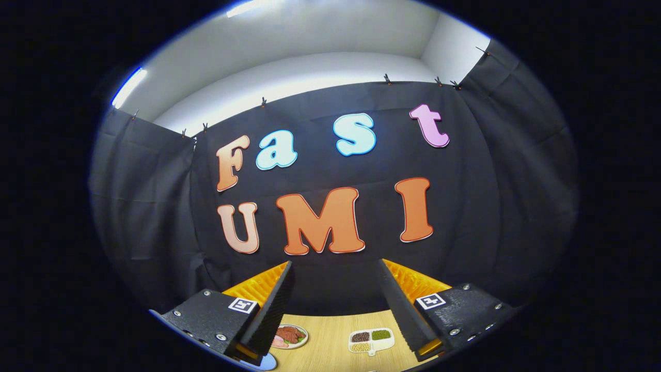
Looking through the camera, pixel [357, 84] is about 77.0 cm away.
The camera sees pixel [434, 123] at a depth of 66.2 cm.
Pixel [445, 257] is at a depth of 58.1 cm.
